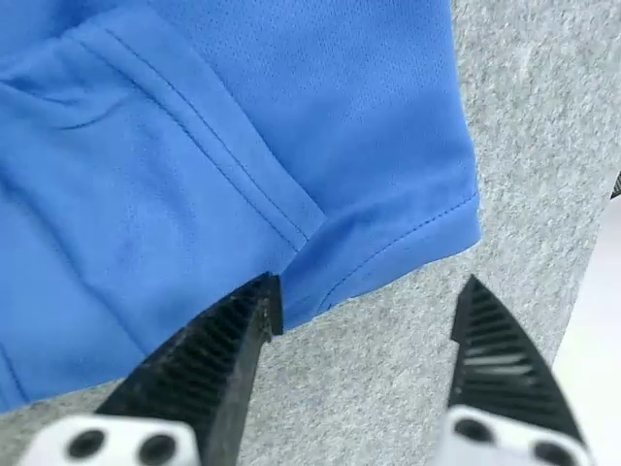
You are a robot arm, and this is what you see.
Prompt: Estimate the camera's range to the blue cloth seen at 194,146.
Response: Approx. 6.0 in

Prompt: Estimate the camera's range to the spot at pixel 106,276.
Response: Approx. 6.1 in

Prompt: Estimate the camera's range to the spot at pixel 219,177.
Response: Approx. 6.3 in

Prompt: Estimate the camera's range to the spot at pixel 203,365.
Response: Approx. 3.7 in

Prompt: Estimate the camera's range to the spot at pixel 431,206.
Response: Approx. 7.8 in

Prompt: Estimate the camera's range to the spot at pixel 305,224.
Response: Approx. 7.2 in

